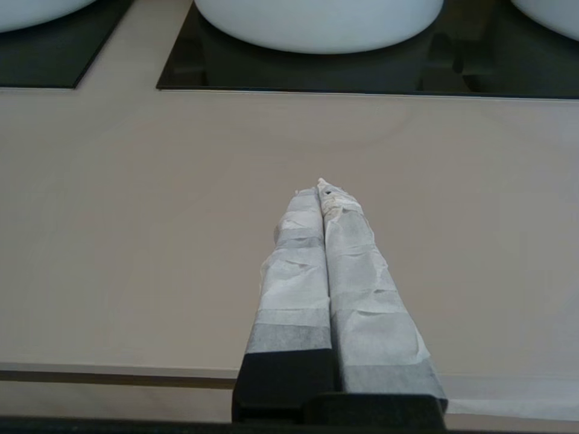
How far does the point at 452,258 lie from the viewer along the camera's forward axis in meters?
0.262

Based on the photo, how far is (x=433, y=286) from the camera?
0.250 metres

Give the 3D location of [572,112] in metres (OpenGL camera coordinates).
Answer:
(0.259, 0.096, -0.351)

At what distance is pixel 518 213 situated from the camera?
28.4 centimetres

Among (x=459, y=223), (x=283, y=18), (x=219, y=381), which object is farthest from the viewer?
(x=283, y=18)

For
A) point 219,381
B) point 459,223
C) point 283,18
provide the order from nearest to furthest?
point 219,381 → point 459,223 → point 283,18

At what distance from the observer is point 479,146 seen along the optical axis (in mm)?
327

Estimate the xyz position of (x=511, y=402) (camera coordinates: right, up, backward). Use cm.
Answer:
(11.8, -9.9, -20.3)

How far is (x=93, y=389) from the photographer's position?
21.8 centimetres

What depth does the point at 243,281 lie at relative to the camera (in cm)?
25.4

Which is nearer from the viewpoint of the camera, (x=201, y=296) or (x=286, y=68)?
(x=201, y=296)

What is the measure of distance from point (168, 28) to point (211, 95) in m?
0.147

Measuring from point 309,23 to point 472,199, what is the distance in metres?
0.231

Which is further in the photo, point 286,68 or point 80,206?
point 286,68

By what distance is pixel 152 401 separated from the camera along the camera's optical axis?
0.214m

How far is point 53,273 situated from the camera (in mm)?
261

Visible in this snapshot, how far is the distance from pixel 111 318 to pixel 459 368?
0.210 m

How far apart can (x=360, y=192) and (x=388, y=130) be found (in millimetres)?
78

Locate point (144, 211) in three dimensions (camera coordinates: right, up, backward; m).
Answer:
(-0.109, 0.004, -0.292)

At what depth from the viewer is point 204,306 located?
0.245m

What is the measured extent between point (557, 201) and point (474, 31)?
0.810 ft

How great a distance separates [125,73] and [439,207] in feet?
1.099
